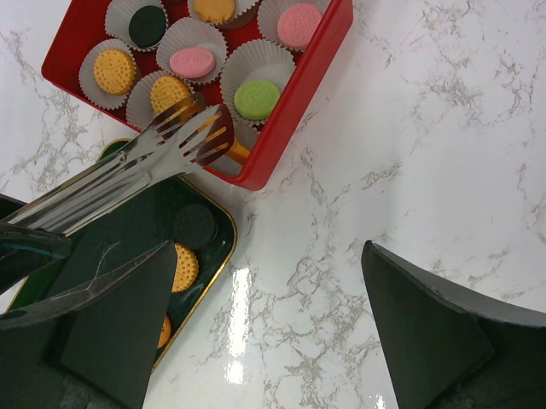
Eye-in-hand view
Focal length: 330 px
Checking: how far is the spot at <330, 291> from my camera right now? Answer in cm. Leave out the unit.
30.4

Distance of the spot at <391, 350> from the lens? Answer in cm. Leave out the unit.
11.5

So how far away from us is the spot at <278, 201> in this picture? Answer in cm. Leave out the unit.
32.2

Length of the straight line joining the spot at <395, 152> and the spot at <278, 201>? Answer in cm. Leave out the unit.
11.5

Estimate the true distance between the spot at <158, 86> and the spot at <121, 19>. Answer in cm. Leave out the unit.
10.3

